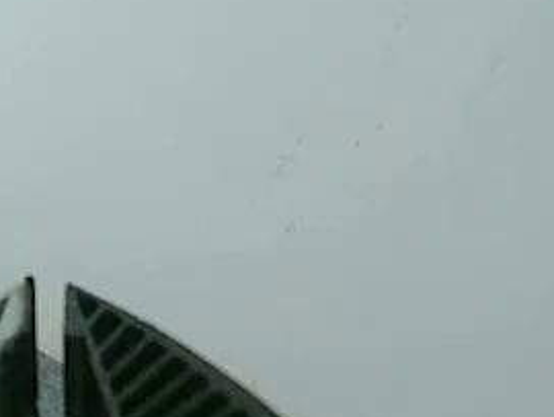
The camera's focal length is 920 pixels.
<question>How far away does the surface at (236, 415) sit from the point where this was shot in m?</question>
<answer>0.103 m</answer>
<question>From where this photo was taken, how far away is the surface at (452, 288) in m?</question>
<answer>0.469 m</answer>
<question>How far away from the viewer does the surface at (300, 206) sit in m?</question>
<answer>0.462 m</answer>
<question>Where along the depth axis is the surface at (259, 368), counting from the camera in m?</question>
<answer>0.506 m</answer>
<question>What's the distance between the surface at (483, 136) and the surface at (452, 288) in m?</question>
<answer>0.079 m</answer>
